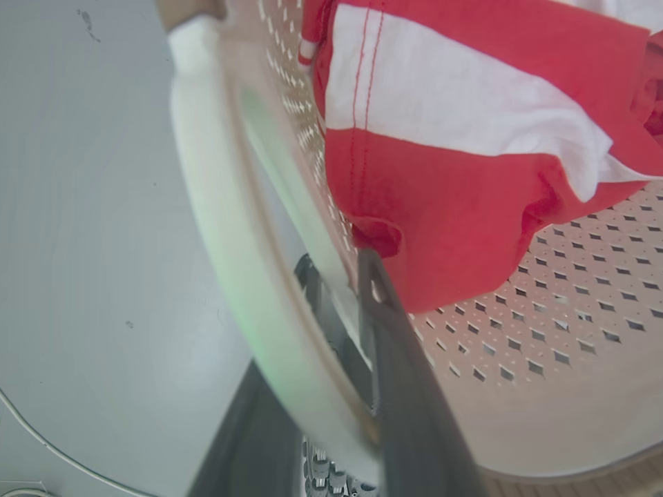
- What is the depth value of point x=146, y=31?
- Approximately 41.7 centimeters
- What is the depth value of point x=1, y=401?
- Approximately 54.8 centimeters
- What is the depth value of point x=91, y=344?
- Approximately 53.2 centimeters
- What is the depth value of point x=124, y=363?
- Approximately 54.3 centimeters
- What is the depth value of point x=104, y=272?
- Approximately 50.0 centimeters
